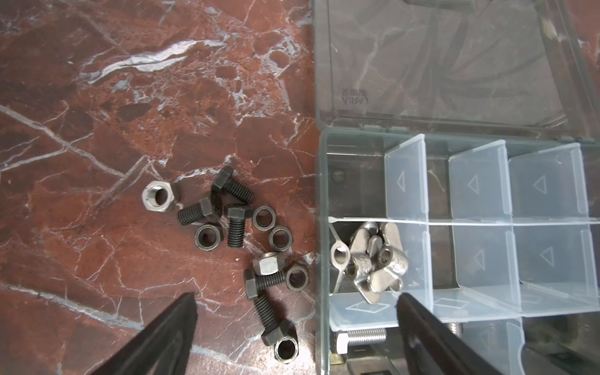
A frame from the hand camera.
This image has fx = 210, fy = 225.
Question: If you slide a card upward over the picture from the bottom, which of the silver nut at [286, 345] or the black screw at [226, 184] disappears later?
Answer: the black screw

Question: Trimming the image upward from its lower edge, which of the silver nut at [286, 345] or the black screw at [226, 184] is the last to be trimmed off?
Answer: the black screw

